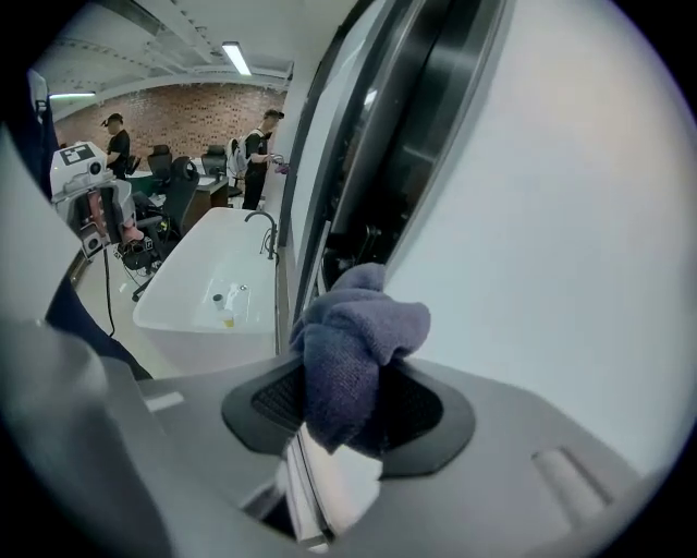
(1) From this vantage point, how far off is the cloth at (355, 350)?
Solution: about 8.0 centimeters
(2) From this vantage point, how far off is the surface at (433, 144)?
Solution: about 10.4 centimeters
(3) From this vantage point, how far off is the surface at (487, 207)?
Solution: about 8.6 centimeters
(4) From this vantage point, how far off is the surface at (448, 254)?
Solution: about 11.6 centimeters
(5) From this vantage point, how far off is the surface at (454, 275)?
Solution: about 11.0 centimeters
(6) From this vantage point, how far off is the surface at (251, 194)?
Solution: about 200.6 centimeters
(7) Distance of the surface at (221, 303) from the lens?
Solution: about 103.3 centimeters
